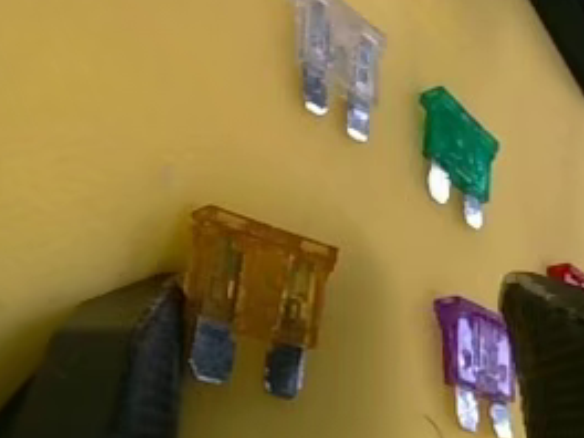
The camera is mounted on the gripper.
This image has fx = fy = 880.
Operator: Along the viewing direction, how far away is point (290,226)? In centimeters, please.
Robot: 11.0 centimeters
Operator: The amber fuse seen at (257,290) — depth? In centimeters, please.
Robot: 9.4 centimeters
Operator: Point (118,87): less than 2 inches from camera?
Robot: No
